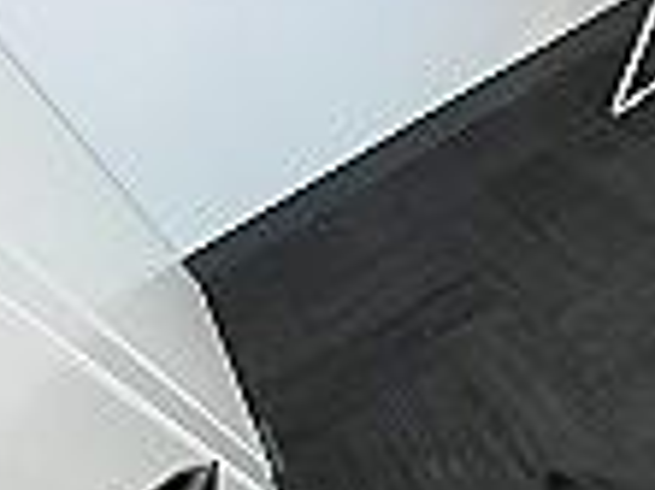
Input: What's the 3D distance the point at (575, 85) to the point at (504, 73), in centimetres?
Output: 16.8 centimetres
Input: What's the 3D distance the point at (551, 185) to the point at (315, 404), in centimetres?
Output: 67.0 centimetres
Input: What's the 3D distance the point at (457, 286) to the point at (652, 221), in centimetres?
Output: 37.1 centimetres
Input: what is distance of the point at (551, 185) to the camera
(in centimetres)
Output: 112.1 centimetres
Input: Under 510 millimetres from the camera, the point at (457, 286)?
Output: no
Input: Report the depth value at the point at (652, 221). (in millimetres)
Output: 998 millimetres
